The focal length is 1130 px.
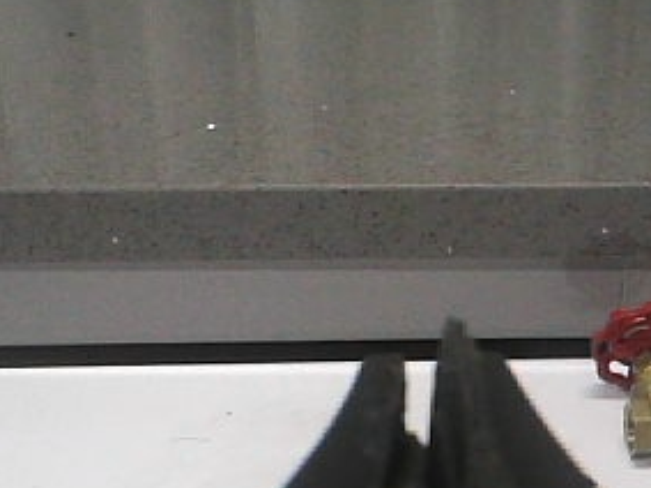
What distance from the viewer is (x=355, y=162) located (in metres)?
0.60

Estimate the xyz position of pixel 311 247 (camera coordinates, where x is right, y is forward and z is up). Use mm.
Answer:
(-7, 575, -2)

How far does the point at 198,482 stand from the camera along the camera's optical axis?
495 mm

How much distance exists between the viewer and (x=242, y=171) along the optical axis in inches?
23.12

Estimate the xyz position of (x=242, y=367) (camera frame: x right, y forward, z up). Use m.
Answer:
(-0.042, 0.592, -0.063)

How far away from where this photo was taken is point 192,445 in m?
0.52

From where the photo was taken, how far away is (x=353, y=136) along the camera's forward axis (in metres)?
0.64

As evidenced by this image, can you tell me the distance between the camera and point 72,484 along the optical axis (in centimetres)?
49.9

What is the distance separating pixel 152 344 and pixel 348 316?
0.345 feet

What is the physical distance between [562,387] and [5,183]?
0.29m

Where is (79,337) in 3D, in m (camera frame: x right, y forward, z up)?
(-0.127, 0.608, -0.048)

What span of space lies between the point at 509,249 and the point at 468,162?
0.180 feet

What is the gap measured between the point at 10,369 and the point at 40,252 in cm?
6.3

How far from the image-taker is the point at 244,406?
21.80 inches

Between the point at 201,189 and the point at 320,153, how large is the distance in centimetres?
7.8

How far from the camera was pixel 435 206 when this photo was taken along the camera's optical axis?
21.97 inches

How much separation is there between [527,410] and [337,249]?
471mm

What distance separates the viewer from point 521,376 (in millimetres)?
564
